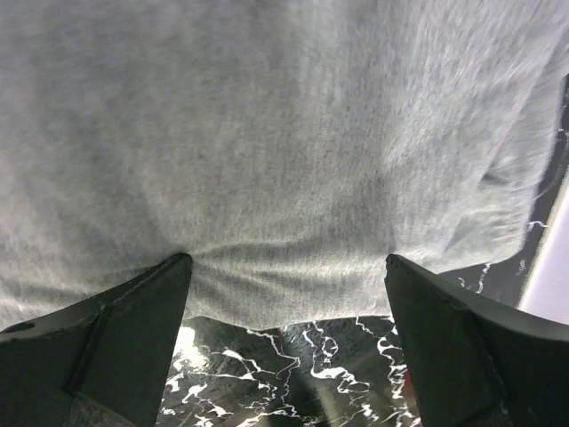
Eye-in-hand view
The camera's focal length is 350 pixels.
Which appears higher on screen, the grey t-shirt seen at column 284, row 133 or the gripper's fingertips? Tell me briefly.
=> The grey t-shirt seen at column 284, row 133 is higher in the image.
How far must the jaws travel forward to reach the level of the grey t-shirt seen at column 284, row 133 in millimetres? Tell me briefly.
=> Close to 29 mm.
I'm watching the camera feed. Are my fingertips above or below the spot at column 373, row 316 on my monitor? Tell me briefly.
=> The fingertips appear above the spot at column 373, row 316 in the shot.
